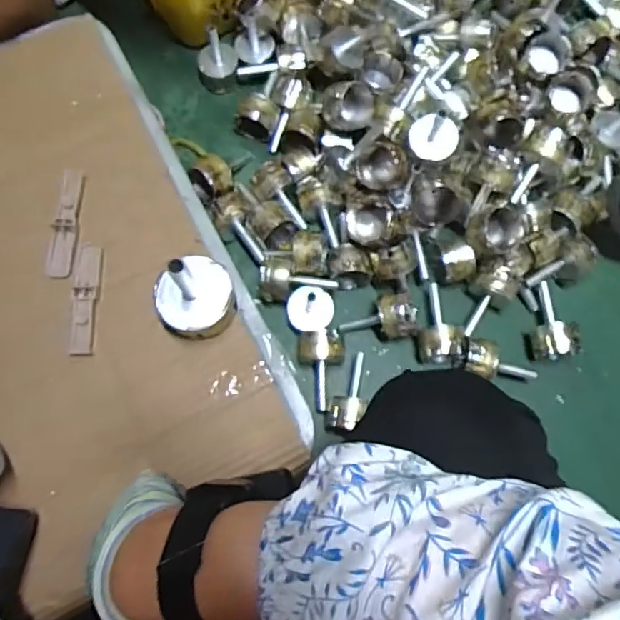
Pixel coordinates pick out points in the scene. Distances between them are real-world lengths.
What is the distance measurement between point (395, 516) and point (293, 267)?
1.722 feet

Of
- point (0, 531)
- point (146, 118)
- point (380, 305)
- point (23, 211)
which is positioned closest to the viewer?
point (0, 531)

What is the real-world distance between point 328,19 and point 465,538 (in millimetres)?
823

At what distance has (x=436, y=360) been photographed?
28.93 inches

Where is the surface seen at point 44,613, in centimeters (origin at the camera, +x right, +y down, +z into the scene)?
(-20.5, 23.4, 41.5)

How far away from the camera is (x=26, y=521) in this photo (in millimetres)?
403

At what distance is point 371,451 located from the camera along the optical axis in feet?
0.969

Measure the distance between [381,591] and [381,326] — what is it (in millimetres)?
502

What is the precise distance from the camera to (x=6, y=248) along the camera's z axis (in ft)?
1.951

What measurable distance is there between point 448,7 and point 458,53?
9.1 centimetres

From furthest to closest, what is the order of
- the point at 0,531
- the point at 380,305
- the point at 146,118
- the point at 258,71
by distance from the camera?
1. the point at 258,71
2. the point at 380,305
3. the point at 146,118
4. the point at 0,531

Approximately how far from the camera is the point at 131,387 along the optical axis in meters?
0.462

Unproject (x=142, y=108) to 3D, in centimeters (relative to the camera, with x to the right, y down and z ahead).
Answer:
(-16.4, -19.8, 52.8)

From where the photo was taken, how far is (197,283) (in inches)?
17.09

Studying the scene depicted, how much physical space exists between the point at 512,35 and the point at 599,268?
1.205 ft

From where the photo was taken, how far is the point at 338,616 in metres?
0.238

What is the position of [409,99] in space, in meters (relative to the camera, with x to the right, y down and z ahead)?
(0.139, -0.294, 0.752)

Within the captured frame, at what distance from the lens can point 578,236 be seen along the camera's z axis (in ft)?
2.521

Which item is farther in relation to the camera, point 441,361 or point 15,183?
point 441,361

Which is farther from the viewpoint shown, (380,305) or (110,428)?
(380,305)

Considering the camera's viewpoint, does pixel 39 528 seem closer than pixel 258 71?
Yes

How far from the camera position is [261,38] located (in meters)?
0.841

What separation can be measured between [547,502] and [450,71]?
69.0 centimetres
